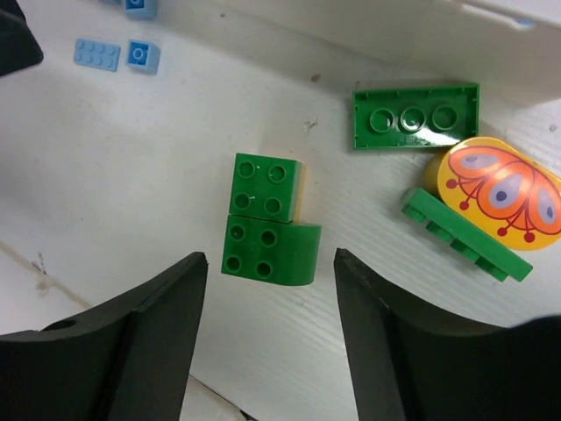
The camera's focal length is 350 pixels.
To get the green plate @ (465, 238) to the long green brick @ (414, 117), which way does it have to go in the frame: down or up?
up

To line up with the long green brick @ (414, 117), should the gripper slide right or left?
right

In this photo, is the green plate @ (465, 238) on the left or the right side of the gripper?
right

